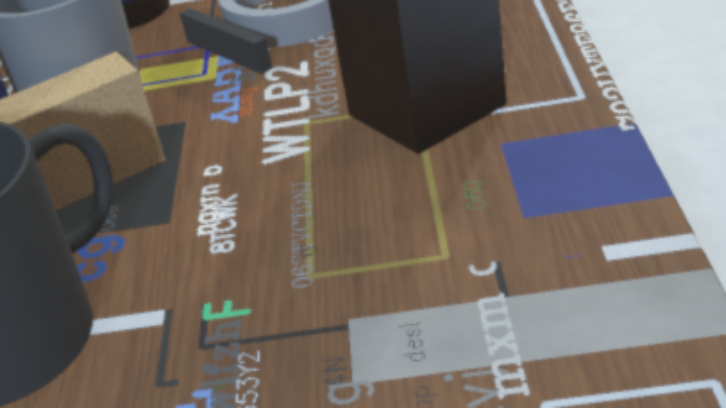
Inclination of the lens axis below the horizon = 36 deg
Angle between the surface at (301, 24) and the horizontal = 90 deg
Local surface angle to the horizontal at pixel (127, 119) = 90 deg
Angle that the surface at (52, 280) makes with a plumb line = 1 deg
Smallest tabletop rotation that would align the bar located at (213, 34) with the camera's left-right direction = 47 deg
